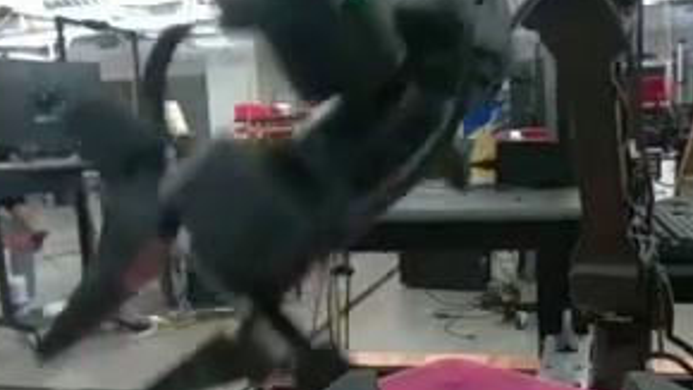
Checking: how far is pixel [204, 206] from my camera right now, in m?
Depth: 0.334m.
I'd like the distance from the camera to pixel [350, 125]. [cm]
Looks like 35.0cm.
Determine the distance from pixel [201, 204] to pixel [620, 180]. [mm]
Close to 400mm.
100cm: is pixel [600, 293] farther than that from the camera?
no
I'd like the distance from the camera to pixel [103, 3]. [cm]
481.6cm.
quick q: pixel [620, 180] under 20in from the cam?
no
